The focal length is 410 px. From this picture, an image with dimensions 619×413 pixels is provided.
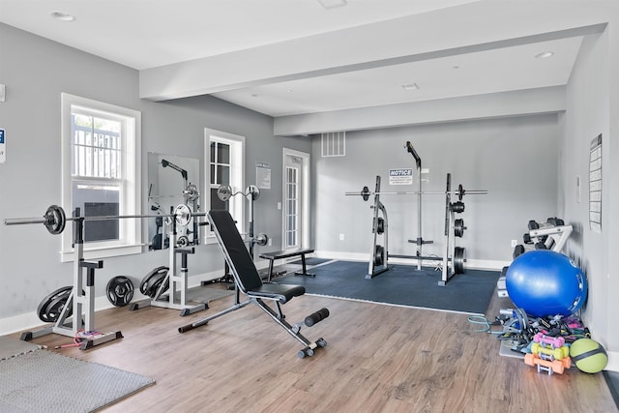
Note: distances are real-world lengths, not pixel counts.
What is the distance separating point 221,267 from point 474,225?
417 centimetres

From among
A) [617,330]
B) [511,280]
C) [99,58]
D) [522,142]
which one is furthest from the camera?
[522,142]

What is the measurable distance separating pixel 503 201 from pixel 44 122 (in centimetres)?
631

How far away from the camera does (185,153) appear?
5.21m

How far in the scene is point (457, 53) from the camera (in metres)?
3.21

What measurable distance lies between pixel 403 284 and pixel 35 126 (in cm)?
449

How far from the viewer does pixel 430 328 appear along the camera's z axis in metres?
3.64

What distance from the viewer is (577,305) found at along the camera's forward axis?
316cm

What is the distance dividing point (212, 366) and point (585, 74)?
3.91 m

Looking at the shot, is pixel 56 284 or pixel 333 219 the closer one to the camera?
pixel 56 284

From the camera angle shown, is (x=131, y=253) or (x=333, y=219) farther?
(x=333, y=219)

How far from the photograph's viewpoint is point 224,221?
3594mm

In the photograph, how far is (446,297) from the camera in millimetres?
4762

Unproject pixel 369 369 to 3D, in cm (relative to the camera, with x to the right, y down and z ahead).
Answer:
(40, 109, 274)

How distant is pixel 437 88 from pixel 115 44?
3.77 m

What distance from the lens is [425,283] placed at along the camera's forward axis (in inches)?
219

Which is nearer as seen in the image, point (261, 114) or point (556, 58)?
point (556, 58)

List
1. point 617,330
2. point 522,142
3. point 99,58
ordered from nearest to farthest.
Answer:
1. point 617,330
2. point 99,58
3. point 522,142

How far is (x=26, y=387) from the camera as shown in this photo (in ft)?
7.98

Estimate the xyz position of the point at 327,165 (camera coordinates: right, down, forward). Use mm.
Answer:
(353, -801, 8086)

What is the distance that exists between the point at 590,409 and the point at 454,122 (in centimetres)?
535

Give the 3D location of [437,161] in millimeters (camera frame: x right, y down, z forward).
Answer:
(2215, -786, 7082)

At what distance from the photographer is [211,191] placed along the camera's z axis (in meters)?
5.72
